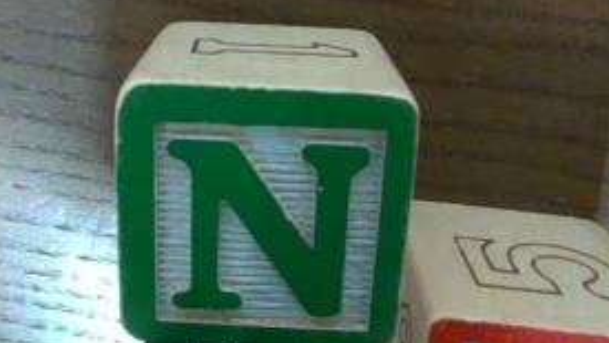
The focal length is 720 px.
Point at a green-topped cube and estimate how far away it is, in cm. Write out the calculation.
Location: (264, 109)
Opposite edges: (119, 181), (411, 194)
Apparent size = sqrt((411 - 119)**2 + (194 - 181)**2) = 292 px
Physical size ~ 2.8 cm
Depth = focal length * physical size / apparent size = 720 * 2.8 / 292 = 6.9 cm
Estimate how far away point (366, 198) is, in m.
0.070
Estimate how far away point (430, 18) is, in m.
0.096
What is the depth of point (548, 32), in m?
0.095
